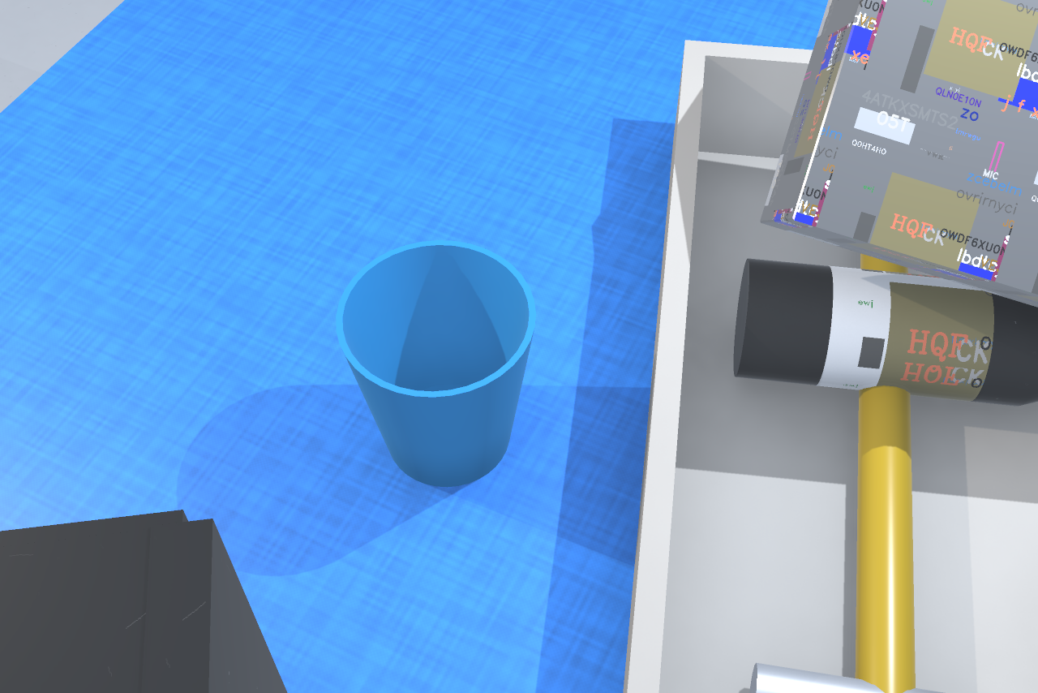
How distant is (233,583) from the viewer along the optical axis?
0.957 ft

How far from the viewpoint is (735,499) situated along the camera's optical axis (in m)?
0.592

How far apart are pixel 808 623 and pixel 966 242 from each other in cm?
18.1

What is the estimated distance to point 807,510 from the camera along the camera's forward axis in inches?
23.15

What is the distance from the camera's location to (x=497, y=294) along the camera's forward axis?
0.576m

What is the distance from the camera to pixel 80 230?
707mm

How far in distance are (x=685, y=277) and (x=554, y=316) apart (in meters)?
0.103

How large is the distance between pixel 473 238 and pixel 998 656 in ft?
1.136

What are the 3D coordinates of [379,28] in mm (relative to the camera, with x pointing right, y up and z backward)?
(-92, 209, -812)

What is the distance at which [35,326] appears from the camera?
665 mm

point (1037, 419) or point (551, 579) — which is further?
point (1037, 419)

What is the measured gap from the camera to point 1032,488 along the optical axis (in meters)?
0.593

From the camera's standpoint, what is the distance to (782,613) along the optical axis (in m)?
0.556

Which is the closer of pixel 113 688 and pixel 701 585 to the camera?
pixel 113 688

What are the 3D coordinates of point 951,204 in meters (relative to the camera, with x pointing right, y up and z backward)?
(0.181, 0.059, -0.517)

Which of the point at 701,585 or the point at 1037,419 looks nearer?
the point at 701,585

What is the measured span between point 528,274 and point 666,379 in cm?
15.8
